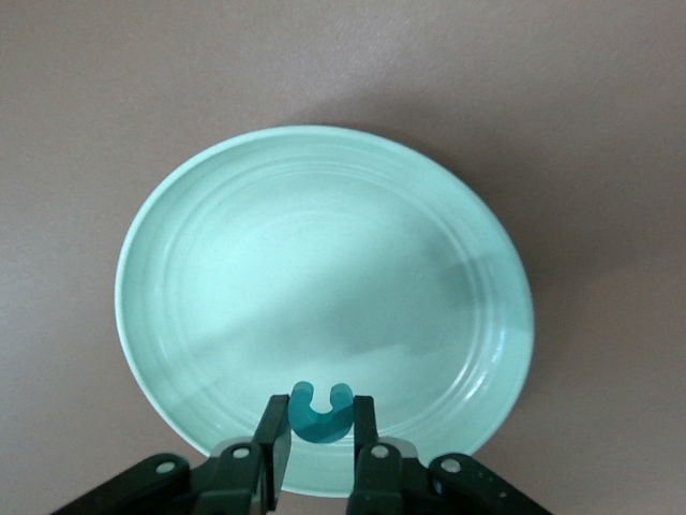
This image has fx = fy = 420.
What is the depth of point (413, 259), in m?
0.194
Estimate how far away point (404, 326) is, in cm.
20.8
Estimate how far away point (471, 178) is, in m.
0.185
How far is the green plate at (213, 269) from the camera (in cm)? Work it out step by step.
Real span ~ 18.7 cm
Edges: (115, 284), (530, 301)
Apparent span = sqrt((530 - 115)**2 + (301 - 284)**2) = 415 px
Distance = focal length * real span / apparent span = 420 * 18.7 / 415 = 18.9 cm
